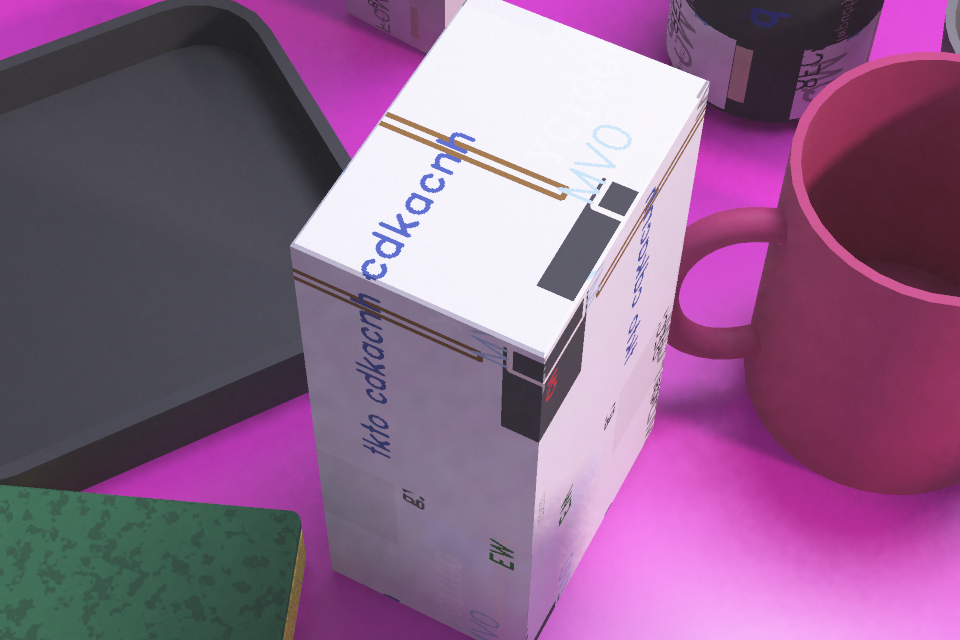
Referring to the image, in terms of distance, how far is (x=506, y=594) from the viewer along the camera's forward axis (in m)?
0.520

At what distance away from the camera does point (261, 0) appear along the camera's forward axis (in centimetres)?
69.6

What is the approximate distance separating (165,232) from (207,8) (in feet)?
0.281

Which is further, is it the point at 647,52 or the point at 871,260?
the point at 647,52

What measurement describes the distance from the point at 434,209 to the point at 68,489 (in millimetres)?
200

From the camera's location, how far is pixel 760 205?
0.646m

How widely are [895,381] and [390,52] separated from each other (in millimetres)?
240

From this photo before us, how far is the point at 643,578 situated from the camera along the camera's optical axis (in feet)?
1.864

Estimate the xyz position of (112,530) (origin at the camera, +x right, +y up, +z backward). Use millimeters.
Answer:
(-106, -61, -546)

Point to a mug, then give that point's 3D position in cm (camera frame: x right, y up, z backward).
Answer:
(833, 318), at (9.8, 0.0, -52.6)

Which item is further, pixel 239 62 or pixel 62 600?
pixel 239 62

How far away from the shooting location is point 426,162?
0.443m

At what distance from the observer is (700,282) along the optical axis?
62.8cm

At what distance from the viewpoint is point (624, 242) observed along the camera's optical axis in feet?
1.450

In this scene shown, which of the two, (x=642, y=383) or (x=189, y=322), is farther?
(x=189, y=322)

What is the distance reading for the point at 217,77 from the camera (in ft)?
2.203

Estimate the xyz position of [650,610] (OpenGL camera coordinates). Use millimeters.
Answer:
(51, -86, -562)
